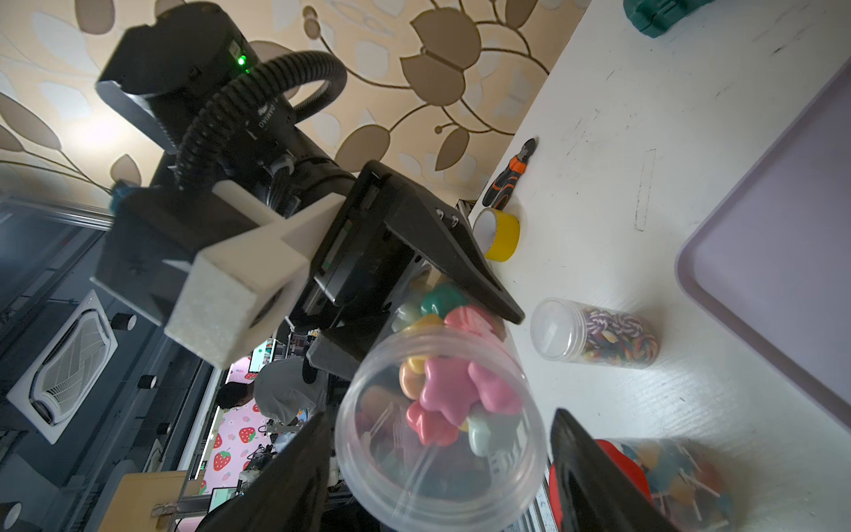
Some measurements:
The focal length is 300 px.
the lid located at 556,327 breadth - 5.0 cm.
